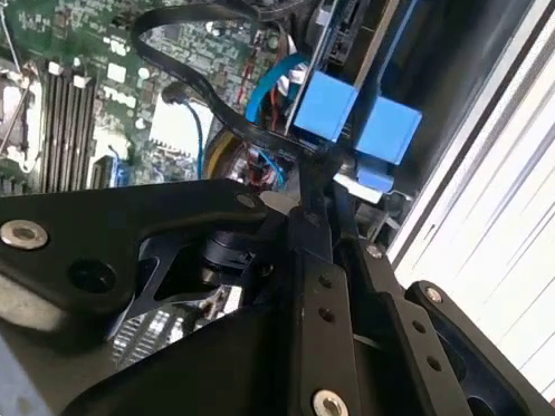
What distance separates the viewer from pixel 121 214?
0.286 ft

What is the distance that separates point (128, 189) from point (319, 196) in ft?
0.20

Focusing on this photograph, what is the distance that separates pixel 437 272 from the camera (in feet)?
1.30

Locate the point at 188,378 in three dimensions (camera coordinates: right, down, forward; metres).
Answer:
(-0.014, 0.026, 0.068)

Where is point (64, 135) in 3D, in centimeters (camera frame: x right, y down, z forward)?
(-18.2, -6.2, 38.8)

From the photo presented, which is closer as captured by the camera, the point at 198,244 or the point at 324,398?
the point at 324,398

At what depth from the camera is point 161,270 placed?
0.10 m

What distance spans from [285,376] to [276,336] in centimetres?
1.4

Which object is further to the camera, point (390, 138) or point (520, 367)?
point (520, 367)

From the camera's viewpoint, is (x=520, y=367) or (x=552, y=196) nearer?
(x=552, y=196)

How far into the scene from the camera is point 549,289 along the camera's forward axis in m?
0.38

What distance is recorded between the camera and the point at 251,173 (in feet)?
1.06

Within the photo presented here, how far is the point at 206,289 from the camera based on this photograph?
10.9 centimetres

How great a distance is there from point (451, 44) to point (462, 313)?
192 millimetres

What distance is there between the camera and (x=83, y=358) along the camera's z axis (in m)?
0.07

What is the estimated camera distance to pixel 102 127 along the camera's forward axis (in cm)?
37.5

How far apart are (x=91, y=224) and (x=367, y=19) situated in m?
0.14

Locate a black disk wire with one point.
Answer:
(188,77)
